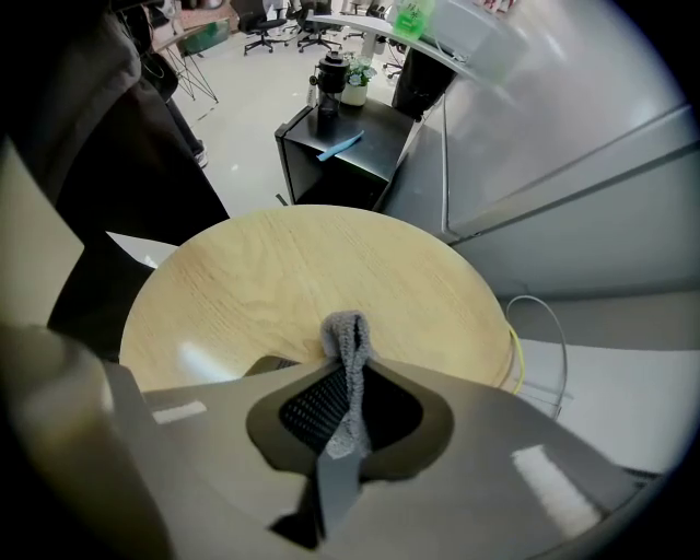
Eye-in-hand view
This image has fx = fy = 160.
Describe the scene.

A gripper holds a fuzzy grey cloth-like item over a round, light wood tabletop. Behind it are a black cabinet with a plant and a blue item on top, and office chairs on a pale floor. A person in dark clothing appears to be at the left.

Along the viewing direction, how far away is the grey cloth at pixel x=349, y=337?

102 millimetres

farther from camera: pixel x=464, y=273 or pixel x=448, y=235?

pixel x=448, y=235

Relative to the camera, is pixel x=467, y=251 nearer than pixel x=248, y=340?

no

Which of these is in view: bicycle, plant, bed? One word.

Plant

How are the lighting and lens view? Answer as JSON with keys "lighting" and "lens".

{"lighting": "bright indoor", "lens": "wide-angle fisheye with dark corners"}

